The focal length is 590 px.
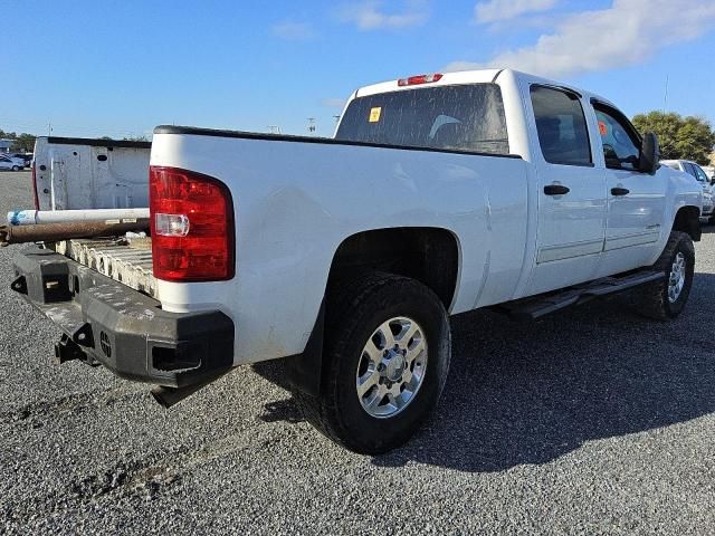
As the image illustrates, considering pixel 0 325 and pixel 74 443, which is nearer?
pixel 74 443

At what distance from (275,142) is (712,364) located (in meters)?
4.02

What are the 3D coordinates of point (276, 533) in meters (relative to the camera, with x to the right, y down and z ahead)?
(-0.33, 1.09, 2.43)

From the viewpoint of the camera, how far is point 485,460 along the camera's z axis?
3066 mm

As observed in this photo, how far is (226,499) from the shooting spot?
2652mm

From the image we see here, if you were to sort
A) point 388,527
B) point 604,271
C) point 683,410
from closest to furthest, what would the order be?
point 388,527 < point 683,410 < point 604,271

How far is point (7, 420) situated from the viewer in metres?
3.33

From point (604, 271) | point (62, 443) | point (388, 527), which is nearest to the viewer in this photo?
point (388, 527)

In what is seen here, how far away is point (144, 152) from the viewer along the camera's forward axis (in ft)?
13.5

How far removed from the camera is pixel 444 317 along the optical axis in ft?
10.8

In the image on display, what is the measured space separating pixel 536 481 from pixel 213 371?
1.66 metres

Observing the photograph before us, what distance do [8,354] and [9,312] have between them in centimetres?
138

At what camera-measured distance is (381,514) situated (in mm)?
2580

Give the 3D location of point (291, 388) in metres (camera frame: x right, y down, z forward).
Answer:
(-0.34, 0.62, 3.05)

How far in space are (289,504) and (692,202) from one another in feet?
18.3

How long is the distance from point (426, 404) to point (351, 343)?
72 cm

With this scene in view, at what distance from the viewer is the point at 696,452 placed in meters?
3.22

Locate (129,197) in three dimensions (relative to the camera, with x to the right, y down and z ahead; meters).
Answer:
(-1.56, -0.49, 4.04)

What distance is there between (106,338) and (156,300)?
0.84ft

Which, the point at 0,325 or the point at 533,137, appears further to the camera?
the point at 0,325

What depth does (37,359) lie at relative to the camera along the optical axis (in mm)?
4285

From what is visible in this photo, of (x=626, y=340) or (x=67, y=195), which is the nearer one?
(x=67, y=195)

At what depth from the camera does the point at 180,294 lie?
2338mm
